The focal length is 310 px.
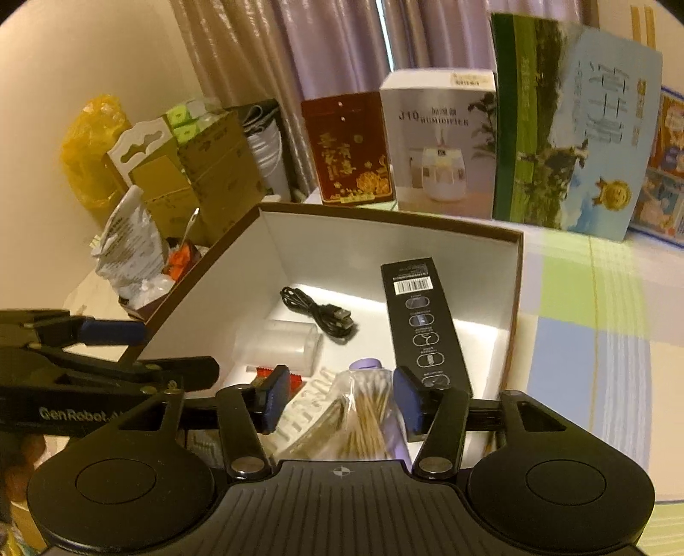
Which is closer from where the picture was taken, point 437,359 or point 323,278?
point 437,359

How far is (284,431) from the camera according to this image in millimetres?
216

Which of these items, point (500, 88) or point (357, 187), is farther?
point (357, 187)

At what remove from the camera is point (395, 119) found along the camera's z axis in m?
0.34

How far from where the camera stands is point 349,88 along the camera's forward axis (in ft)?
3.89

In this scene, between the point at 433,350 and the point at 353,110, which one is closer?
the point at 433,350

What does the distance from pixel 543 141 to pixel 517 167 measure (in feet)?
0.16

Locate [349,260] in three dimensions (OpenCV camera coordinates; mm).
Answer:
(7, -34, 307)

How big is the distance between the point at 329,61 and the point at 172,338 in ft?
4.39

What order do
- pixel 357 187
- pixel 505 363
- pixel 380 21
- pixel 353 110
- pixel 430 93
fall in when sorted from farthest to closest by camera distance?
pixel 380 21 > pixel 357 187 > pixel 353 110 > pixel 430 93 > pixel 505 363

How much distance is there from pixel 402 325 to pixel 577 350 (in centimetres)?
19.2

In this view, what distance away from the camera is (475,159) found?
13.16 inches

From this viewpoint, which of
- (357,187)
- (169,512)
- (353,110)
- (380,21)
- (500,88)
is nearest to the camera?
(169,512)

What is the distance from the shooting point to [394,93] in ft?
1.01

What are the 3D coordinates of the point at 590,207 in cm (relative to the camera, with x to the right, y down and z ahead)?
(31.5, -11.2, 30.2)

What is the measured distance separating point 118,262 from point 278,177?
2.739 ft

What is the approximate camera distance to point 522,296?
0.30 meters

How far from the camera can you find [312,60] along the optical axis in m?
1.09

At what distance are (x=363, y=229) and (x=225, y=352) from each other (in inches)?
7.00

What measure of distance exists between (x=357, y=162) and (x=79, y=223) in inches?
54.80

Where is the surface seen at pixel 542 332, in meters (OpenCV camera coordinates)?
(0.199, 0.035, 0.271)

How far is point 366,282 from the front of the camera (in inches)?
12.54

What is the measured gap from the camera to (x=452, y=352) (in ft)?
0.64
